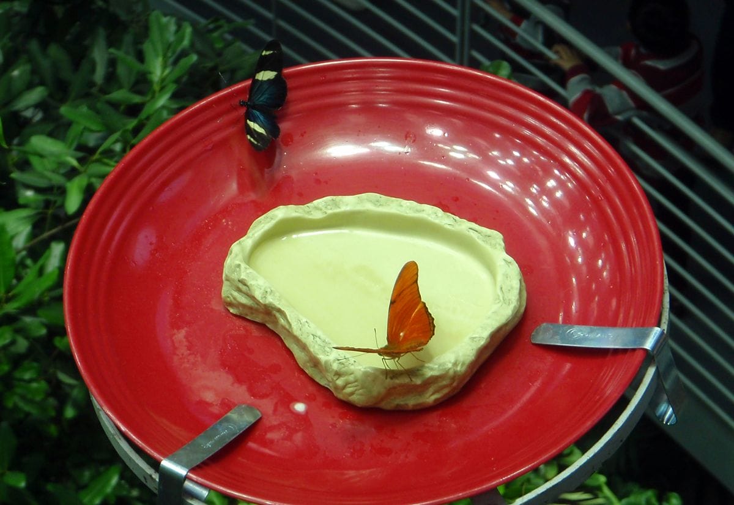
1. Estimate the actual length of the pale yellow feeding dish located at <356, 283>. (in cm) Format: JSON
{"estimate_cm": 16.6}
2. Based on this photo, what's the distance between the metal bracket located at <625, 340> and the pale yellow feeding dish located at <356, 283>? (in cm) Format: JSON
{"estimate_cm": 15.4}
